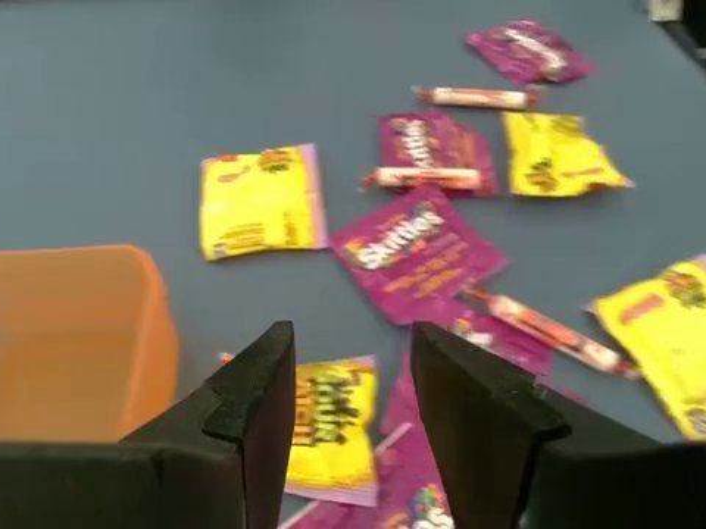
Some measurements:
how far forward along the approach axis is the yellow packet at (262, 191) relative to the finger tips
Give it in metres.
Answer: 0.21 metres
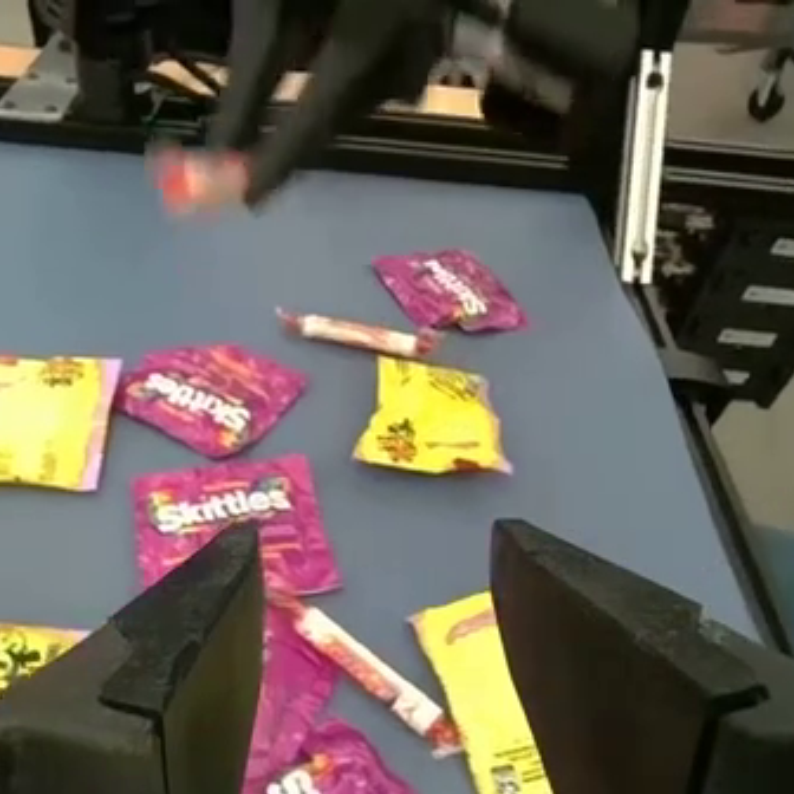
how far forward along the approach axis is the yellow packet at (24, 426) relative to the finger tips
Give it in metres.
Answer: 0.24 metres
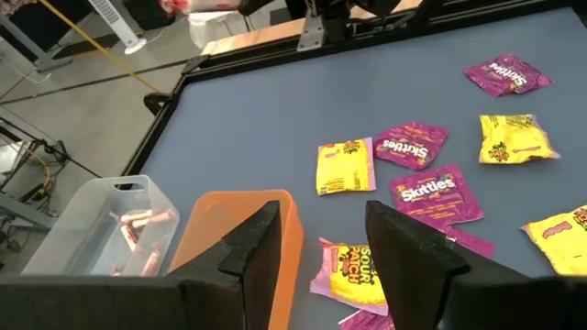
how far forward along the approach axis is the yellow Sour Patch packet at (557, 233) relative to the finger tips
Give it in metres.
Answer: 0.14 metres
